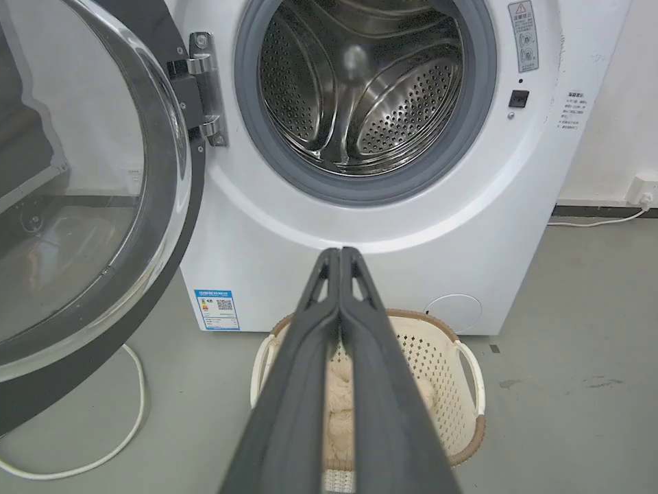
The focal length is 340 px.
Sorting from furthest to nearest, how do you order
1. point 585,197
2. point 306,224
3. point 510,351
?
point 585,197
point 510,351
point 306,224

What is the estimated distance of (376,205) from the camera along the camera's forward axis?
532 millimetres

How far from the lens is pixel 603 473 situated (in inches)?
19.10

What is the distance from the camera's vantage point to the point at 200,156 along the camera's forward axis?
0.432 metres

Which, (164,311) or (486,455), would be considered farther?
(164,311)

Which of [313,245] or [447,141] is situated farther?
[313,245]

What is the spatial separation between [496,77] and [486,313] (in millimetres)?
423

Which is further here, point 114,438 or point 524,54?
point 114,438

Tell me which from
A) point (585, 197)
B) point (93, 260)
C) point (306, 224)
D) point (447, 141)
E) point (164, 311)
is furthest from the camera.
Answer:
point (585, 197)

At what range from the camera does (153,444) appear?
0.551 m

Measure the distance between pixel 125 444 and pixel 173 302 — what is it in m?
0.320

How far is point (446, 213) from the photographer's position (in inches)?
20.69

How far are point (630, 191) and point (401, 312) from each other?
3.448 feet

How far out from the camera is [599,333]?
70.6cm

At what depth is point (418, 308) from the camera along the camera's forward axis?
2.066 ft

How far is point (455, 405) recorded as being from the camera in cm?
48.4

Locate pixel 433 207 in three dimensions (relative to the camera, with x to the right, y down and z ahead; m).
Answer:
(0.166, -0.062, 0.523)

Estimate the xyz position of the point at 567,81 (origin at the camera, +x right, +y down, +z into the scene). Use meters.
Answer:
(0.299, -0.208, 0.391)

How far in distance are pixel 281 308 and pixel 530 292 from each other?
24.53 inches

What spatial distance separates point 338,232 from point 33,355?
0.400 m

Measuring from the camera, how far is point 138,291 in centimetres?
31.2

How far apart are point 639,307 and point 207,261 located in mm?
999

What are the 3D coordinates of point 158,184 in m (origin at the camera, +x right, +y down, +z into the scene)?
(-0.172, -0.063, 0.346)
